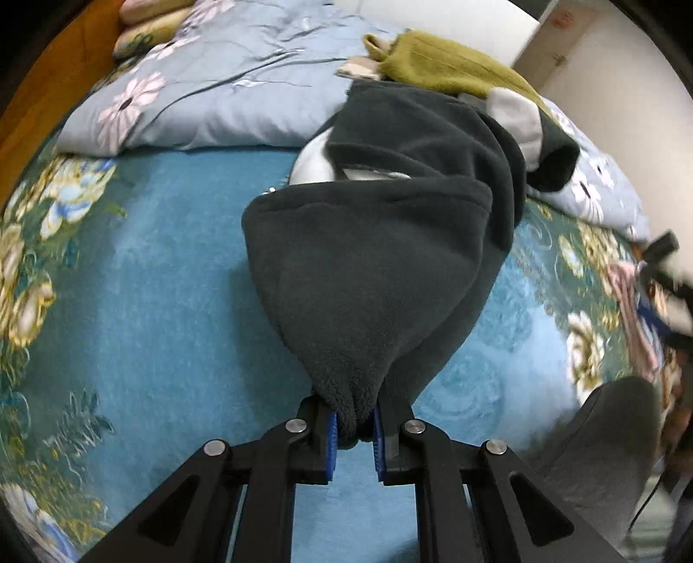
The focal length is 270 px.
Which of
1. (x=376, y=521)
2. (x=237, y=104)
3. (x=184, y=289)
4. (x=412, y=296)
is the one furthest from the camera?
(x=237, y=104)

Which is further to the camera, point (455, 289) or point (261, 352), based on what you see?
point (261, 352)

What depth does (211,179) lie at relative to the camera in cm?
25.8

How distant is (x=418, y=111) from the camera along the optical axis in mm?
211

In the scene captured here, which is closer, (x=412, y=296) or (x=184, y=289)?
(x=412, y=296)

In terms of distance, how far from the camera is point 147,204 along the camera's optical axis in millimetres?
231

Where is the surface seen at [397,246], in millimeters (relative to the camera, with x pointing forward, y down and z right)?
(139, -30, 25)

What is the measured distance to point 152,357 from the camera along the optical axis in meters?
0.18

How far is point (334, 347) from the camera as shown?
10.2 cm

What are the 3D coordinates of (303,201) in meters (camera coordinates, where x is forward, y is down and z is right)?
(0.160, -0.065, -0.031)

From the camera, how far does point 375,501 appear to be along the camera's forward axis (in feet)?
0.59

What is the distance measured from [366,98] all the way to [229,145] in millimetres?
185

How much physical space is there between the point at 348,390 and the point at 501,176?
23.0 centimetres

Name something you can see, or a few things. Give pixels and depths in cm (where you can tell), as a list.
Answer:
- grey-clad knee (607, 446)
- dark fleece garment (373, 269): 12.9 cm

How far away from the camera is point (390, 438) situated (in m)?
0.07

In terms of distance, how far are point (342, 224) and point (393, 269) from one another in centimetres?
4.3

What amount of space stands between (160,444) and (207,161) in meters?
0.32

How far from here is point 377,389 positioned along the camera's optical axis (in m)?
0.10
